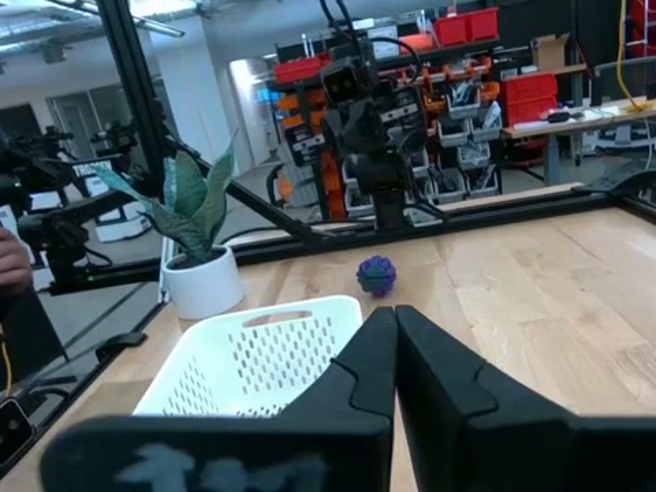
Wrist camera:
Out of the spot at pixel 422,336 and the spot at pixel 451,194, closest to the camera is the spot at pixel 422,336.
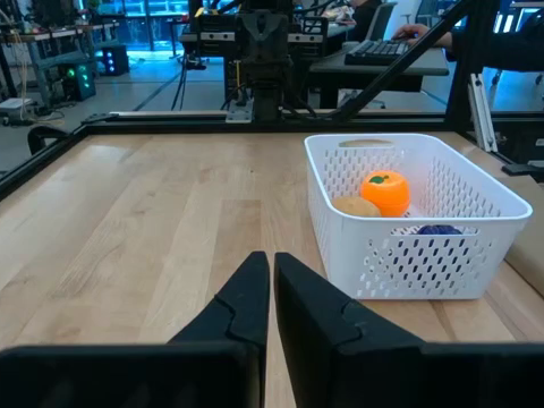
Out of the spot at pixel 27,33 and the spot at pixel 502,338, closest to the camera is the spot at pixel 502,338.
